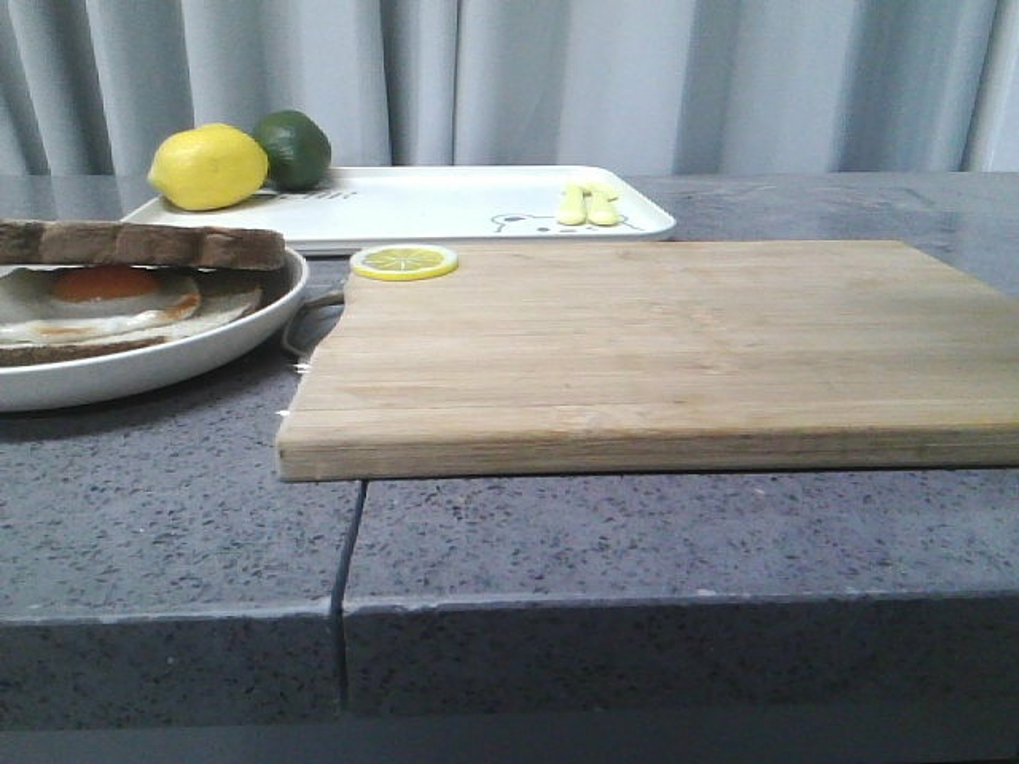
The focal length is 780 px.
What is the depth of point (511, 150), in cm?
81.6
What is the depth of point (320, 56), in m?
0.749
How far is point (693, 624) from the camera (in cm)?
21.1
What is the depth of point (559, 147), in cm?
84.9
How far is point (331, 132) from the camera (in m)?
0.769
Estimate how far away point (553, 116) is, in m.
0.835
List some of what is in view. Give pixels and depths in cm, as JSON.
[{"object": "loose white bread slice", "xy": [39, 245], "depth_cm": 31.2}, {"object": "white round plate", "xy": [58, 381], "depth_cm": 27.3}, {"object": "green lime", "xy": [300, 152], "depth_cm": 65.2}, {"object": "yellow lemon", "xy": [203, 167], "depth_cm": 58.5}, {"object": "bottom bread slice", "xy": [11, 354], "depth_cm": 30.9}, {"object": "grey curtain", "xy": [89, 88], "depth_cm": 85.2}]
